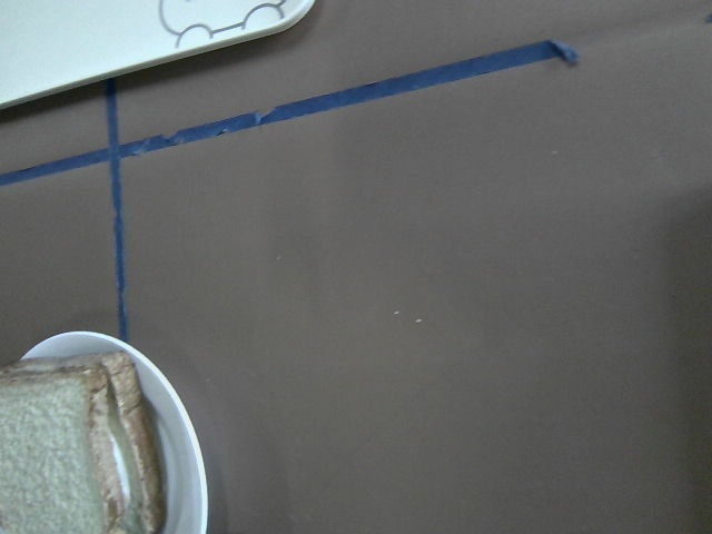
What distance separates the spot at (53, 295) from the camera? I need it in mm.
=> That's 409 millimetres.
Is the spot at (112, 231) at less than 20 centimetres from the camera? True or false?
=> False
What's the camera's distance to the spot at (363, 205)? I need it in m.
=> 0.311 metres.
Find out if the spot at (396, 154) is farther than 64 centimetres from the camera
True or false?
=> False
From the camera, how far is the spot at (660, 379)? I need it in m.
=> 0.252 metres, roughly.
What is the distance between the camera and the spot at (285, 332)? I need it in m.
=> 0.331 metres or so.
